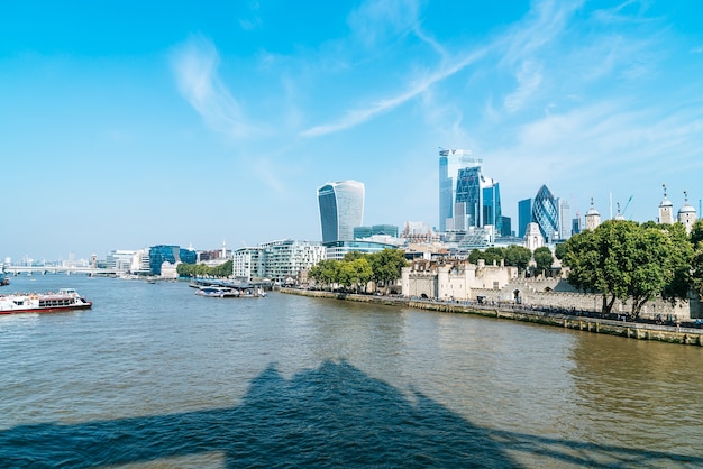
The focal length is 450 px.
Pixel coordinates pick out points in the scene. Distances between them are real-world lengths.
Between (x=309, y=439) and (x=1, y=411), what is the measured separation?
1636 centimetres

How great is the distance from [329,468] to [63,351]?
3144 cm

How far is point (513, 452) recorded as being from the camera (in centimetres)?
1844

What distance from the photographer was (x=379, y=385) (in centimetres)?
2845

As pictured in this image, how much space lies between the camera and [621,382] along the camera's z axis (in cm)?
2939

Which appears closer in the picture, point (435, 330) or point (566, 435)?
point (566, 435)

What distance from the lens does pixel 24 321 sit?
194ft

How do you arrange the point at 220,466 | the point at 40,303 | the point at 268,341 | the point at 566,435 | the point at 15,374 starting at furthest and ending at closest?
the point at 40,303, the point at 268,341, the point at 15,374, the point at 566,435, the point at 220,466

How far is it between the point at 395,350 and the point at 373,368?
720 cm

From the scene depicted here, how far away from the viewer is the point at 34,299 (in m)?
71.2

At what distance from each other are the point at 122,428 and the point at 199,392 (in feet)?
19.4

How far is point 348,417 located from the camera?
22625 mm

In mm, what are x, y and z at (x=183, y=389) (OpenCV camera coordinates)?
(-10045, 9306, 27172)

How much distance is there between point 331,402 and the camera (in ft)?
82.3

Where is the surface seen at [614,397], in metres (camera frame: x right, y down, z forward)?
(15.04, 9.33, 25.94)

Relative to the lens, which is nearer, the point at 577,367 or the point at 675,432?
the point at 675,432

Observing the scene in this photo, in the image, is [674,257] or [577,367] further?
[674,257]

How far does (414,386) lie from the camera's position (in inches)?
1109

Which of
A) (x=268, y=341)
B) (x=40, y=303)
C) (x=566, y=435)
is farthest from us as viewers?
(x=40, y=303)

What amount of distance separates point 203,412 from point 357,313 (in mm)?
50188

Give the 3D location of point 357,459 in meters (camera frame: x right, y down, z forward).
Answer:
(0.24, 8.89, 17.94)

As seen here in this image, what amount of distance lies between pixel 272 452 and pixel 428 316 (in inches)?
2053

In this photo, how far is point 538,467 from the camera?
17078 mm
